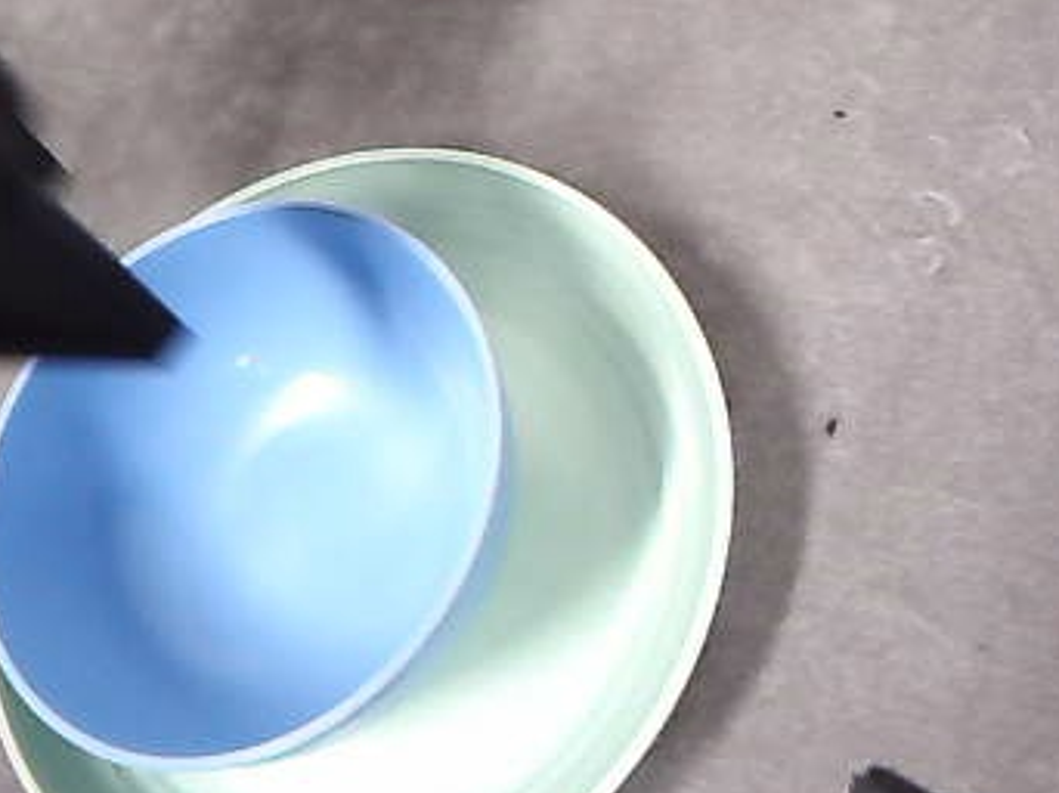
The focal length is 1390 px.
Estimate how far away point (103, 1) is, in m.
0.48
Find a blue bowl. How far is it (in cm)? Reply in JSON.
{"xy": [230, 531], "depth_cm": 37.6}
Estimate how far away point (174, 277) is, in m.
0.36
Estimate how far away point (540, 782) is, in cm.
31.6
